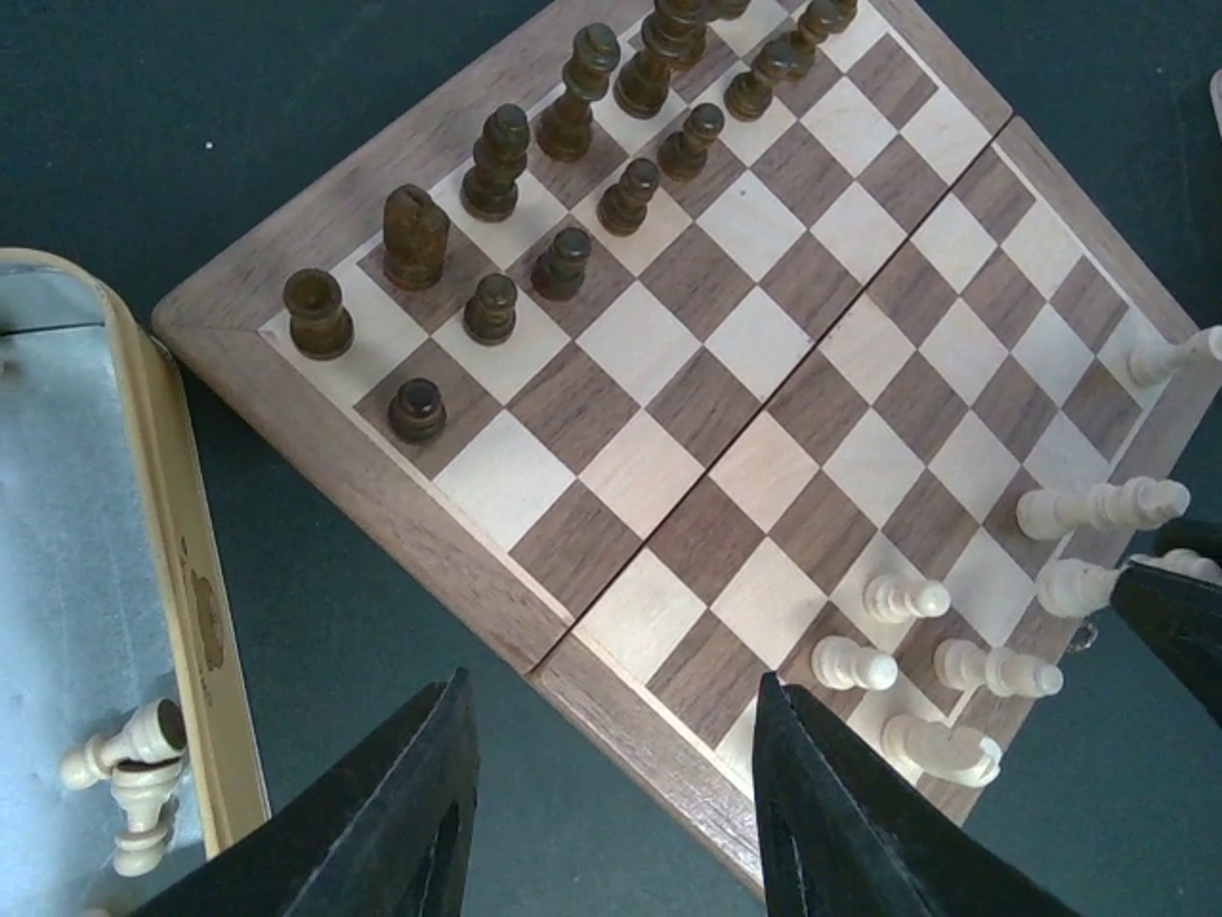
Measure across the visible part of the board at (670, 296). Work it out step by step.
True span ≈ 28.3 cm
Edges: (447, 86), (1053, 658)
Apparent span = √((1053 - 447)² + (658 - 86)²) = 833 px
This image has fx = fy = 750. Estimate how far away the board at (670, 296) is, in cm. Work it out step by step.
Distance from the camera = focal length · true span / apparent span = 750 · 28.3 / 833 = 25.5 cm
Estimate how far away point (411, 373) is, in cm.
21.6
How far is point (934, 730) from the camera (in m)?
0.227
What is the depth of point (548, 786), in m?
0.233
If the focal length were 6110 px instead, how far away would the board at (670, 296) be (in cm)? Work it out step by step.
Distance from the camera = focal length · true span / apparent span = 6110 · 28.3 / 833 = 207.6 cm
